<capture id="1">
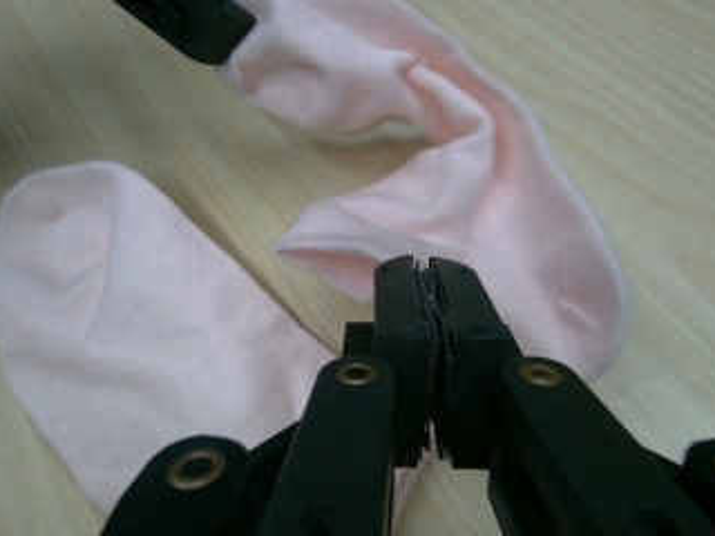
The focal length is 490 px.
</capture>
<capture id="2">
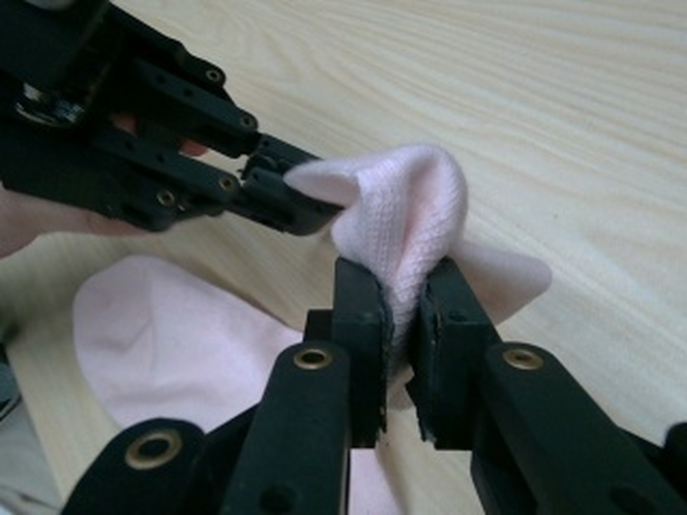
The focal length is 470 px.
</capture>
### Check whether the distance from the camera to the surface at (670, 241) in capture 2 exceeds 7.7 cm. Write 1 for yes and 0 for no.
1

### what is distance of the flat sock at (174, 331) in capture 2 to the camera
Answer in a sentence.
In camera coordinates, the flat sock at (174, 331) in capture 2 has a depth of 22.1 cm.

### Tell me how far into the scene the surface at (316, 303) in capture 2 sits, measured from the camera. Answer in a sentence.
The photo places the surface at (316, 303) in capture 2 at a depth of 21.7 cm.

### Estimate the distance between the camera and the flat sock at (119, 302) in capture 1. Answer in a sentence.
In camera coordinates, the flat sock at (119, 302) in capture 1 has a depth of 15.6 cm.

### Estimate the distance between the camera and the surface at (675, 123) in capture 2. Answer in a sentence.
The camera's distance to the surface at (675, 123) in capture 2 comes out to 20.5 cm.

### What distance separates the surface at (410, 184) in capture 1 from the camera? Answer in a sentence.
Measured from the camera, the surface at (410, 184) in capture 1 is 14.6 cm away.

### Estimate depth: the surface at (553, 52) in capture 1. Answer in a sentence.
The distance between the lens and the surface at (553, 52) in capture 1 is 19.4 cm.

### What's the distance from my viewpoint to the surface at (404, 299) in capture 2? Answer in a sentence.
The camera's distance to the surface at (404, 299) in capture 2 comes out to 9.4 cm.

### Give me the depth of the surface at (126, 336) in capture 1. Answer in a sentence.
The camera sees the surface at (126, 336) in capture 1 at a depth of 15.2 cm.

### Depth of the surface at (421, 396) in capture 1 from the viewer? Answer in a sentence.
The surface at (421, 396) in capture 1 is at a depth of 7.6 cm.

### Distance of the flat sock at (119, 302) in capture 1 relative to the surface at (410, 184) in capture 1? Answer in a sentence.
distance from the surface at (410, 184) in capture 1 to the flat sock at (119, 302) in capture 1 is roughly 9.8 cm

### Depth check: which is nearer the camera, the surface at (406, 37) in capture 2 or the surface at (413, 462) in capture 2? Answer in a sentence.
Comparing the surface at (406, 37) in capture 2 with the surface at (413, 462) in capture 2, the nearer to the camera is the surface at (413, 462) in capture 2.

